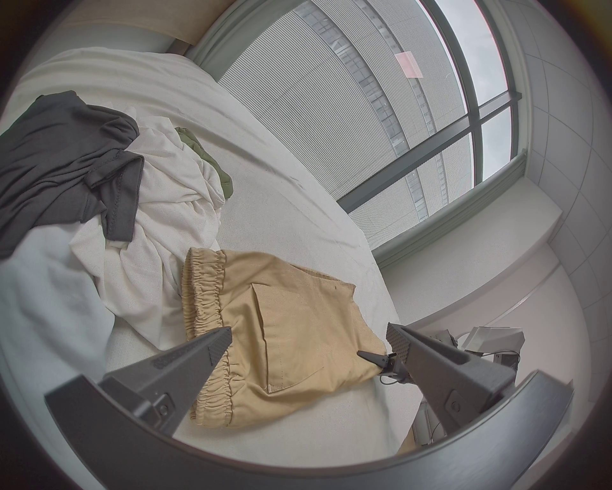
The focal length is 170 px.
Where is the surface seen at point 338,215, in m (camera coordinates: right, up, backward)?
(0.200, 0.184, -0.994)

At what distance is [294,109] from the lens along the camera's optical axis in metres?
0.879

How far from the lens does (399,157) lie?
1.210 meters

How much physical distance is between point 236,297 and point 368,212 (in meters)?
1.615

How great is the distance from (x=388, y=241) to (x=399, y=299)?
70.2cm

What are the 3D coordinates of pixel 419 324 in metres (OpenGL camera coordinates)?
(1.419, -0.973, -1.678)

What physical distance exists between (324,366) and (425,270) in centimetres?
203.7

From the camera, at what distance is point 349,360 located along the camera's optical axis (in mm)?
247

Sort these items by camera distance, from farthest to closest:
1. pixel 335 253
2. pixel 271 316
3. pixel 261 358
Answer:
1. pixel 335 253
2. pixel 271 316
3. pixel 261 358

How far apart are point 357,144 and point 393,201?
26.32 inches

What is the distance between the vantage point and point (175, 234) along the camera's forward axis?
135mm

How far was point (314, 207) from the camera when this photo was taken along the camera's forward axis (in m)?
0.670

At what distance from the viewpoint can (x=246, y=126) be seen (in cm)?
53.7

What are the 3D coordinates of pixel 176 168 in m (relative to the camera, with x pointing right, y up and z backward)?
(-0.147, 0.087, -0.148)

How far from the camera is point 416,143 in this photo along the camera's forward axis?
1126 millimetres

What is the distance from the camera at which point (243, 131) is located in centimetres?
46.9

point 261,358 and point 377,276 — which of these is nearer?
point 261,358

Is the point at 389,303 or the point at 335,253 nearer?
the point at 335,253

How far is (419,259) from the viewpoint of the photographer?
177.1 centimetres

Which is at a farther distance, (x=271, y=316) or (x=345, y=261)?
(x=345, y=261)

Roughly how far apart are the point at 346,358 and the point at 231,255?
0.250 meters

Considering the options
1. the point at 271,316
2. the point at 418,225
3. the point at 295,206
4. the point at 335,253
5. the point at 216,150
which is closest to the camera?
the point at 271,316

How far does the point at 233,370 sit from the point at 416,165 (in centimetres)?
161.8
